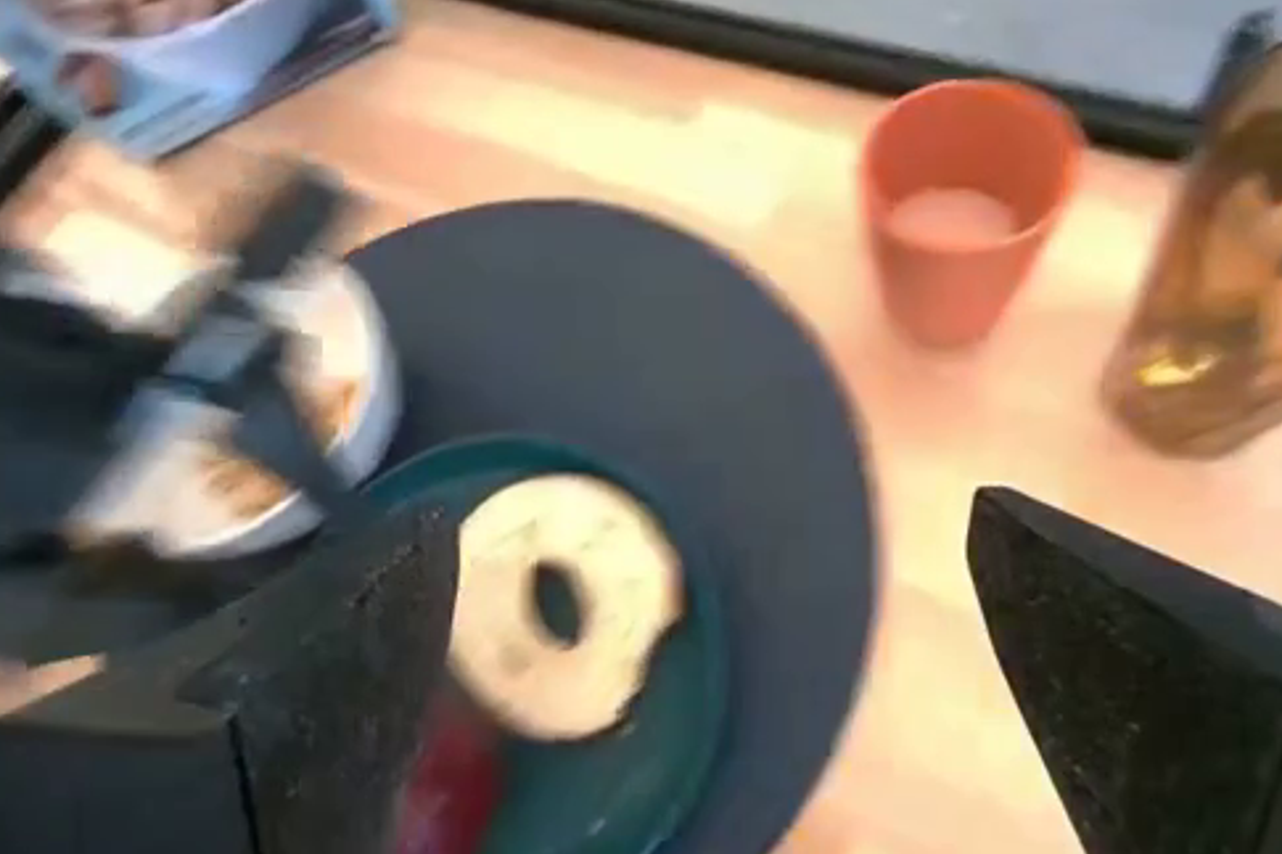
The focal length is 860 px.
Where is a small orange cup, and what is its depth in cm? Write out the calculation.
Location: (976, 136)
Edges: (863, 158), (1040, 247)
Apparent size = sqrt((1040 - 863)^2 + (247 - 158)^2) = 198 px
True size: about 7.8 cm
Depth = focal length * true size / apparent size = 860 * 7.8 / 198 = 33.9 cm
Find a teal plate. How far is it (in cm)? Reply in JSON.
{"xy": [601, 794], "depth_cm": 34.3}
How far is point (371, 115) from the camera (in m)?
0.562
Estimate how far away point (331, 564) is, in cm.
8.0
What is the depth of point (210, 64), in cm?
55.9
